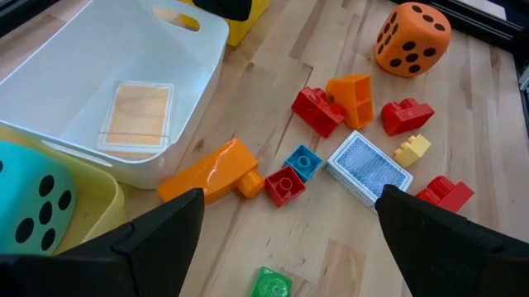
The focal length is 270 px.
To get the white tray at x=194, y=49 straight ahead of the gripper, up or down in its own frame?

up

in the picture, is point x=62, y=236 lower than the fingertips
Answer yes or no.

yes

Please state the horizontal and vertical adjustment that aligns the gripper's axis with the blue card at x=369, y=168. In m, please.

right: 0.111 metres, down: 0.072 metres

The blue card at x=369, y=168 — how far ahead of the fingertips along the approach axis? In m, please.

~0.193 metres

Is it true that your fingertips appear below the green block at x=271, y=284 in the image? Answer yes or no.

no

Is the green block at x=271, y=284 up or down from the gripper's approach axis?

down

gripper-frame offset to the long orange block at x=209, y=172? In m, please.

left: 0.067 metres, down: 0.054 metres, forward: 0.144 metres

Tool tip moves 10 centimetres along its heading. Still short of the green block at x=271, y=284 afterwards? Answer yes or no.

no

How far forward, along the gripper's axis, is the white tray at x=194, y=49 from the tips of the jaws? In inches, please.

~10.0 inches

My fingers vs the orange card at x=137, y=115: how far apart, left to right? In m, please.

left: 0.148 metres

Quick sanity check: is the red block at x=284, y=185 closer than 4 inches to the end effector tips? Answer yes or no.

no

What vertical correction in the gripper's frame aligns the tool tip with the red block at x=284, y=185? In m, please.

down: 0.077 metres

